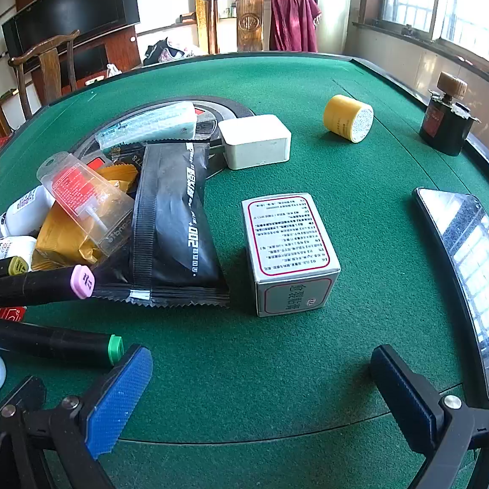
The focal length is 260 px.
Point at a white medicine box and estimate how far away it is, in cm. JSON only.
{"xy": [289, 251], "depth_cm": 10.5}
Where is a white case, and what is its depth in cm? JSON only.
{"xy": [255, 141], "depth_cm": 17.1}
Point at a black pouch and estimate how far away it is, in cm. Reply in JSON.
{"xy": [175, 221], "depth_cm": 11.7}
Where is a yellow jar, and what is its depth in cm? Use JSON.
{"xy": [349, 117], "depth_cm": 18.6}
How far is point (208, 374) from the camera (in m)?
0.110
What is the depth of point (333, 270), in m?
0.101
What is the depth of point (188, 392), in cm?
10.6
